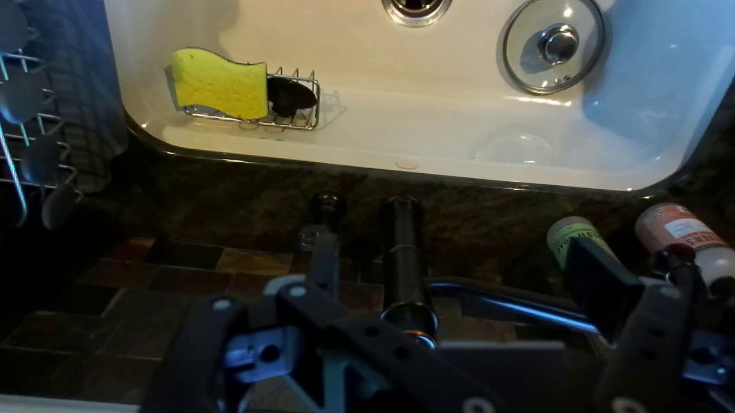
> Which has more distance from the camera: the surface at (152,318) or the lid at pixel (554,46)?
The lid at pixel (554,46)
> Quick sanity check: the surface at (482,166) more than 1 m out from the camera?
No
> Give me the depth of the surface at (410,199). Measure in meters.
0.566 m
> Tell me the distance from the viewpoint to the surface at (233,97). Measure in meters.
0.552 m
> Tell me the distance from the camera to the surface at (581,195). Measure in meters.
0.567 m
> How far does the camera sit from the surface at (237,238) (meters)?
0.610 m
